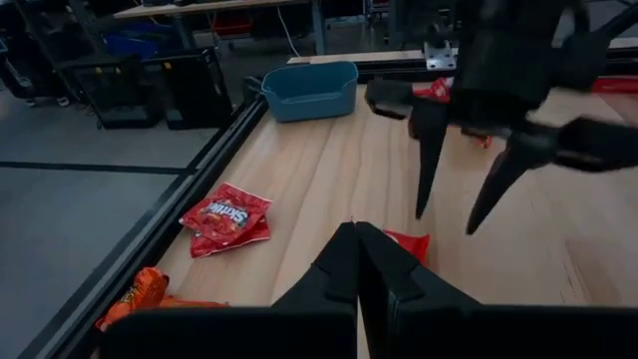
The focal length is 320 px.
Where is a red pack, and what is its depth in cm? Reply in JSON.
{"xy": [224, 217], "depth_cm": 33.9}
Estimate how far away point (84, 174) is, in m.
2.175
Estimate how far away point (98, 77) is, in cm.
248.4
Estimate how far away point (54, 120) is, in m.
3.007
